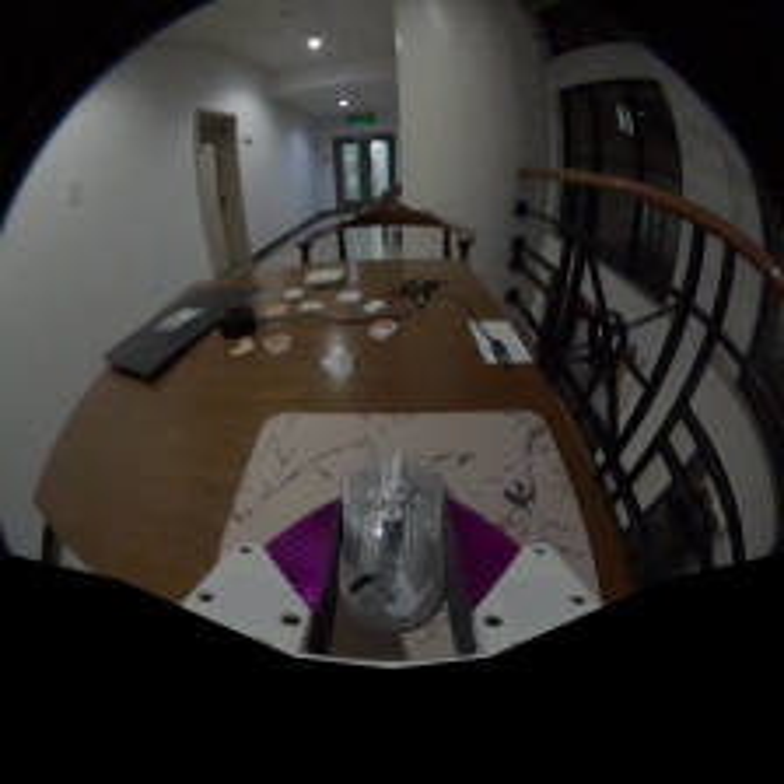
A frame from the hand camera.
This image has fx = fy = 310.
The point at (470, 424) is 0.000 meters above the table.
